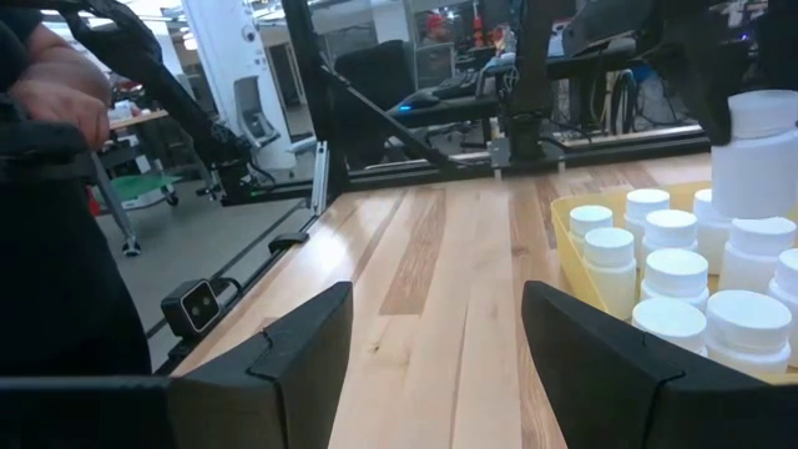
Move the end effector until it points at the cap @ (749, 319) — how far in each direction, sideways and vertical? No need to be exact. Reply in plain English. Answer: The alignment correction needed for the cap @ (749, 319) in the end effector's frame is 17 cm right and 7 cm down.
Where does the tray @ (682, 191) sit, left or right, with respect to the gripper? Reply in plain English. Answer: Relative to my fingers, the tray @ (682, 191) is on my right.
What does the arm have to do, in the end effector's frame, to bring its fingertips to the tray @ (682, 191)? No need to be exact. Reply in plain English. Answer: In the end effector's own frame, reaching the tray @ (682, 191) takes a move of 26 cm right, 5 cm down and 28 cm forward.
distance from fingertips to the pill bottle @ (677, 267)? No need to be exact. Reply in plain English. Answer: The pill bottle @ (677, 267) lies roughly 23 cm from the fingertips.
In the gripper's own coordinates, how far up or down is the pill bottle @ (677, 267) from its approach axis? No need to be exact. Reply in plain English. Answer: For the arm to point straight at the pill bottle @ (677, 267), its up/down shift in the gripper frame is 6 cm down.
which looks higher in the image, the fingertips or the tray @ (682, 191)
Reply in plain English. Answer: In the image, the tray @ (682, 191) appears higher than the fingertips.
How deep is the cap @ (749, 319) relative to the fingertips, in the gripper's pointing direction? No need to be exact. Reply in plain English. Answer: In the pointing direction, the distance still to close between the jaws and the cap @ (749, 319) is 9 cm.
